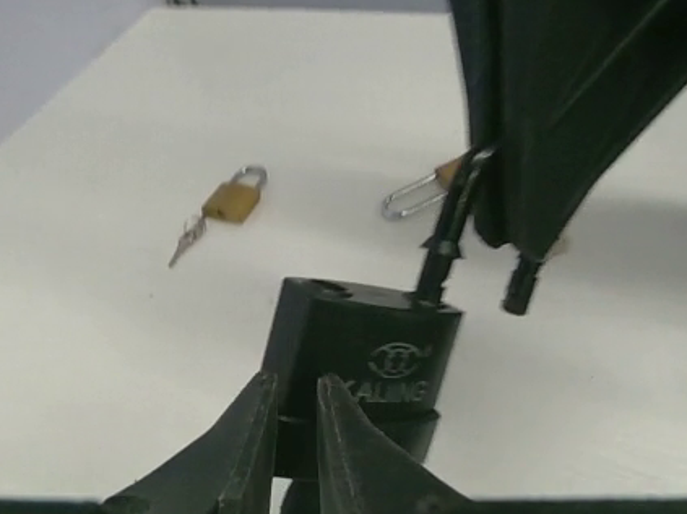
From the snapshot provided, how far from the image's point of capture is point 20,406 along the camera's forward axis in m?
0.401

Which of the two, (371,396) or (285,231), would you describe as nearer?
(371,396)

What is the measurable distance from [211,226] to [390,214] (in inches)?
5.46

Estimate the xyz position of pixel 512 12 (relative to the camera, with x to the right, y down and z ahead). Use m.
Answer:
(0.042, -0.061, 0.164)

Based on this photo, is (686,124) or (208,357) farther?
(686,124)

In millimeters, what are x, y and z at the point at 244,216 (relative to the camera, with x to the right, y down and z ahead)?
(-75, -30, 480)

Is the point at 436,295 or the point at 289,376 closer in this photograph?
the point at 289,376

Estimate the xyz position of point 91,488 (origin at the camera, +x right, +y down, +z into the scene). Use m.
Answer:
(-0.146, 0.134, 0.347)

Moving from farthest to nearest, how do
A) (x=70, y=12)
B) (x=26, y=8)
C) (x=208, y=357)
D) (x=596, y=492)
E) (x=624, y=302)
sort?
(x=70, y=12) → (x=26, y=8) → (x=208, y=357) → (x=624, y=302) → (x=596, y=492)

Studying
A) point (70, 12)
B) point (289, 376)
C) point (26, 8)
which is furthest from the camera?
point (70, 12)

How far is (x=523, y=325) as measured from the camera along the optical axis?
1.217 ft

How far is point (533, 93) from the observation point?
163 mm

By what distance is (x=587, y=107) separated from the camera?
17.3 cm

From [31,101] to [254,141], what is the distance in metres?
0.290

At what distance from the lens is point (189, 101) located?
0.619 metres

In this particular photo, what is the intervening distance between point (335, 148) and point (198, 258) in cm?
14.5

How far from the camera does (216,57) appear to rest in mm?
668

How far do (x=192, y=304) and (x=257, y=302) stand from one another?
48mm

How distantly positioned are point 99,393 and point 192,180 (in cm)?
20.6

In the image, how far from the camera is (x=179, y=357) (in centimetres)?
40.3

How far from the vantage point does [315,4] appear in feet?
2.471

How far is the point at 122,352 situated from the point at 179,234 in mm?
112

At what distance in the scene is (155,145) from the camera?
580mm
